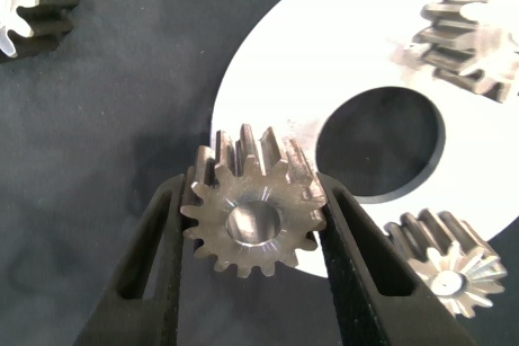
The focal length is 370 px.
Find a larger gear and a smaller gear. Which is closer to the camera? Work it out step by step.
Larger gear: pixel (252, 182), depth ~ 9.8 cm
Smaller gear: pixel (453, 259), depth ~ 13.8 cm
Depths: 9.8 < 13.8
Closer to the camera: larger gear
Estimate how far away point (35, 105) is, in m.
0.163
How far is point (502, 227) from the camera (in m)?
0.159
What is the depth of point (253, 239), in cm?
10.9
